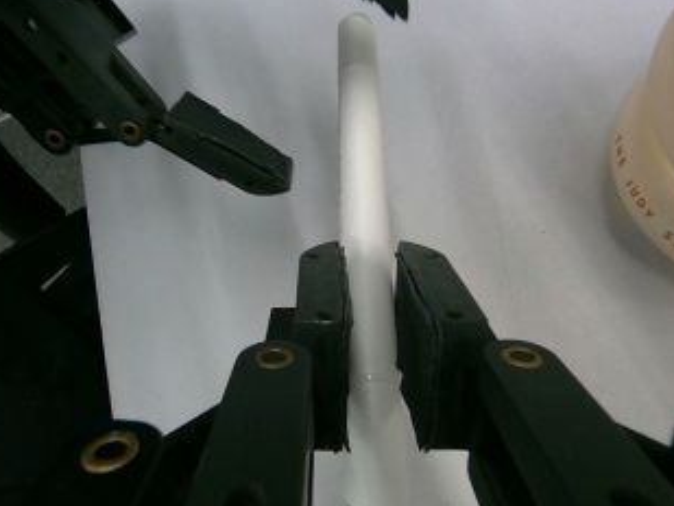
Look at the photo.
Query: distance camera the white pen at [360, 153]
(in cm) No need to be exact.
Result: 11 cm
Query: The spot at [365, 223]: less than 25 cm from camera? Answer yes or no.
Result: yes
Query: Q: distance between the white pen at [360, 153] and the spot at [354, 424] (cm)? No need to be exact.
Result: 6 cm
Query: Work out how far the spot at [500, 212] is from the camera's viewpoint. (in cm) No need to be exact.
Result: 18 cm
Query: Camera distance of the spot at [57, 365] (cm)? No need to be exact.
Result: 24 cm
